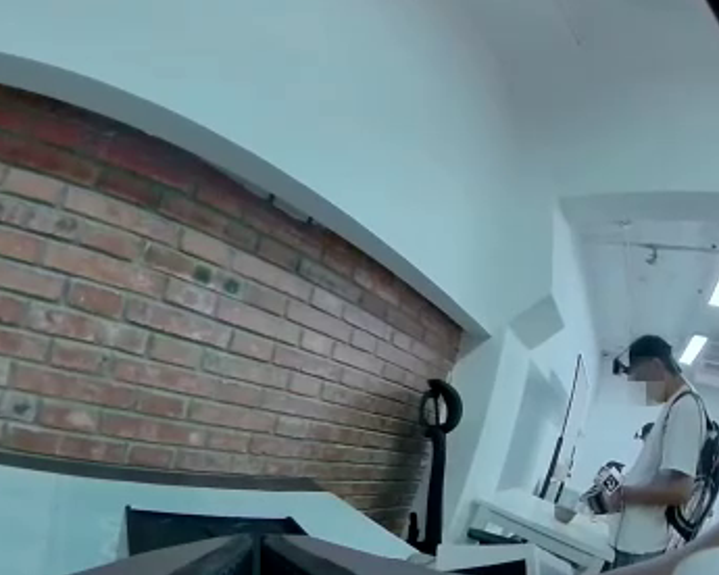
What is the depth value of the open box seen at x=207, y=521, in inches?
Looks like 10.8 in.
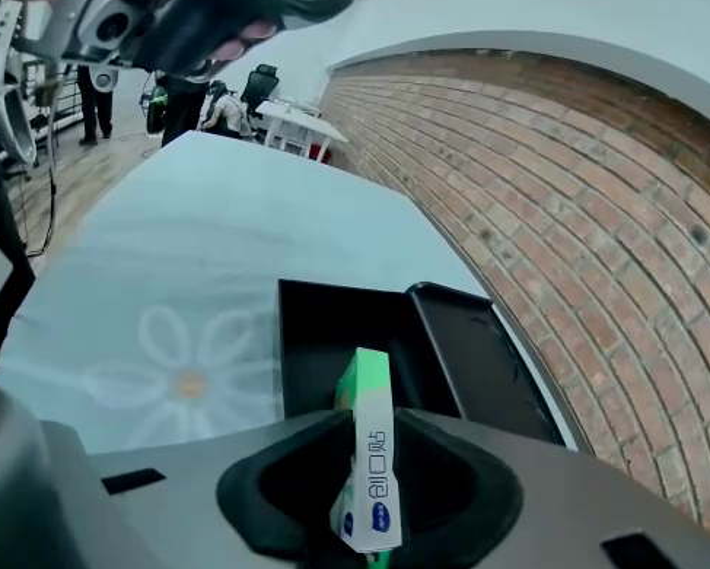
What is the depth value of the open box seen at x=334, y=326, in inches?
Looks like 8.3 in.
